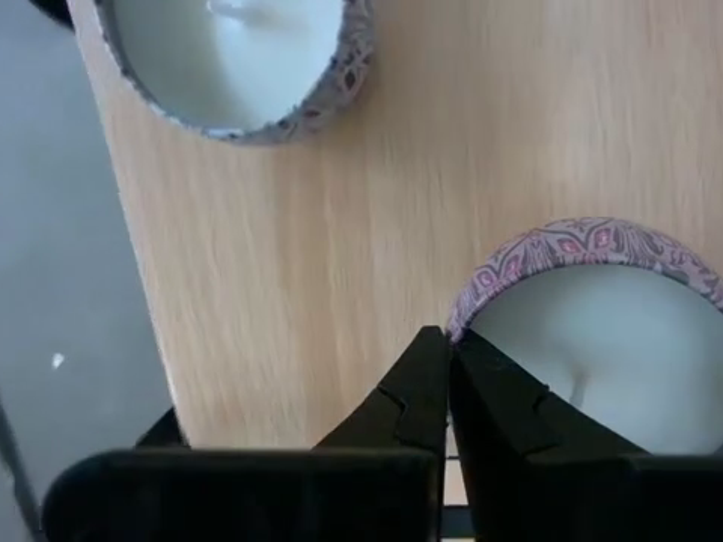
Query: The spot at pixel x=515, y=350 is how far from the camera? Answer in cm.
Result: About 10.6 centimetres from the camera.
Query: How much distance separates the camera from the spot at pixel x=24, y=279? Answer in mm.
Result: The spot at pixel x=24, y=279 sits about 1466 millimetres away.
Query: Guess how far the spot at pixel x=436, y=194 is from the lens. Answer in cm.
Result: 13.8 centimetres or so.
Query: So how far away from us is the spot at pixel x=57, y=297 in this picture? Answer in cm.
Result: Its depth is about 145.5 centimetres.
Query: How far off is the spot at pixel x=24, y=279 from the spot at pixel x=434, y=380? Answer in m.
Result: Close to 1.692 metres.
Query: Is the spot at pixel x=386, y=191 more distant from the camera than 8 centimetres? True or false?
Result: true
